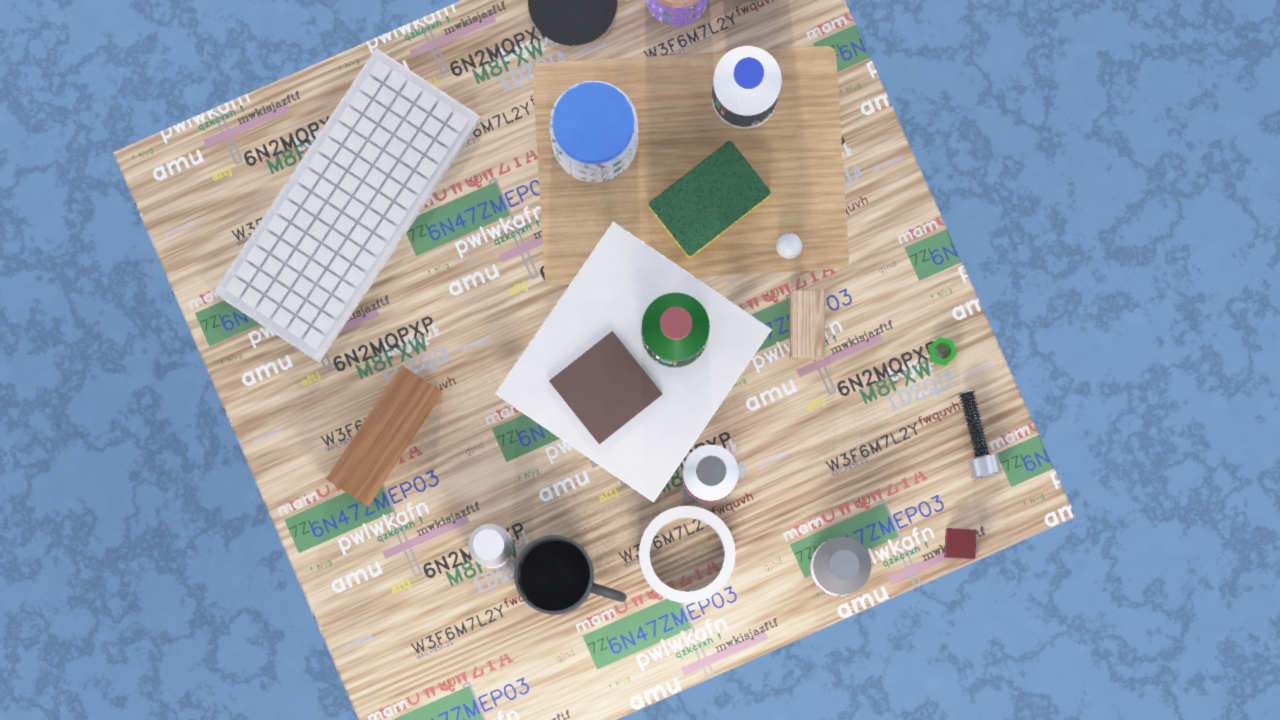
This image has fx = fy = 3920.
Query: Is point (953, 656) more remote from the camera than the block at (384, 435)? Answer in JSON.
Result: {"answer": true}
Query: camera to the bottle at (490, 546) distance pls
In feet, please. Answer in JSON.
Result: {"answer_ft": 12.8}
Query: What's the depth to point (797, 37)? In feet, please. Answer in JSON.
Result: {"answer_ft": 13.2}
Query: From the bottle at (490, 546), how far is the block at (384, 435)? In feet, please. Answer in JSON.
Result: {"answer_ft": 0.6}
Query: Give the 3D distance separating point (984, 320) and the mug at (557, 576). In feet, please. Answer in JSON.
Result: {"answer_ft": 1.7}
